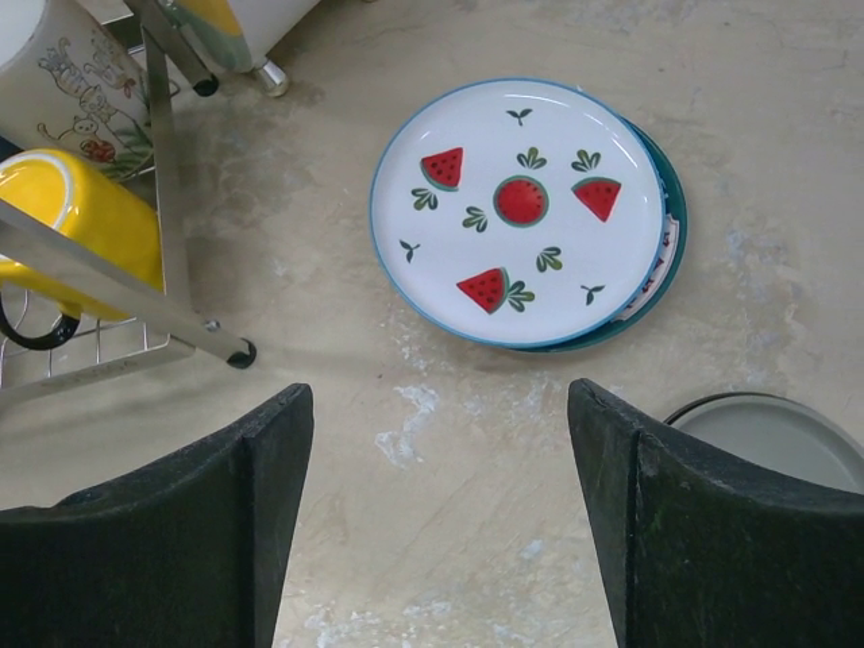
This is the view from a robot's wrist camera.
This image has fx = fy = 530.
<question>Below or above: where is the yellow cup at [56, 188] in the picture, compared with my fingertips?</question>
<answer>In the picture, the yellow cup at [56, 188] is above the fingertips.</answer>
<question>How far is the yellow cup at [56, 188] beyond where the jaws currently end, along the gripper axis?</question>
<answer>17.0 centimeters more.</answer>
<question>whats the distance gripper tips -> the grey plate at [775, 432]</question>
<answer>Close to 27.5 centimeters.</answer>
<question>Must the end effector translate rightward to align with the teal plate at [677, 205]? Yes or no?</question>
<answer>yes</answer>
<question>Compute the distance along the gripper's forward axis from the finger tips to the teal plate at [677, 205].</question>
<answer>21.5 centimeters along the approach axis.</answer>
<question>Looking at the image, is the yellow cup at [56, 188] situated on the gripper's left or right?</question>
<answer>I'd say left.</answer>
